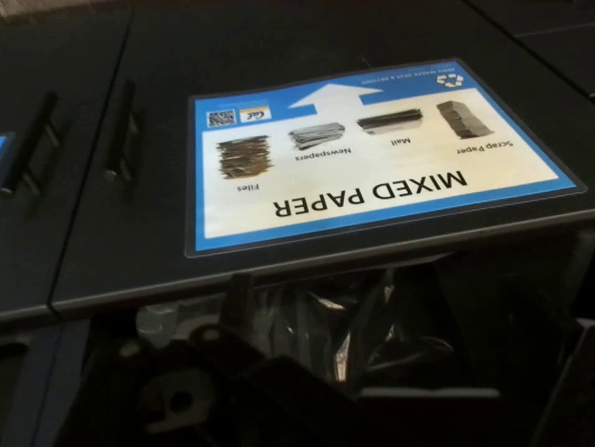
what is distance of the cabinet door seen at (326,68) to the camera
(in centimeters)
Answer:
The depth is 50.3 centimeters.
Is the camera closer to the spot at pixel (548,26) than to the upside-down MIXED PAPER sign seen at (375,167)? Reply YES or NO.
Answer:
NO
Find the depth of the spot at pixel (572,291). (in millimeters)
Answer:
The depth is 414 millimeters.
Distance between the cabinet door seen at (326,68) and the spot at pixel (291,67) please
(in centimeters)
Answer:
Looks like 4.1 centimeters.
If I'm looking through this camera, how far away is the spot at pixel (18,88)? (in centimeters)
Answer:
53.5 centimeters.
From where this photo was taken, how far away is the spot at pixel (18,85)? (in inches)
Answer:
It's roughly 21.3 inches from the lens.
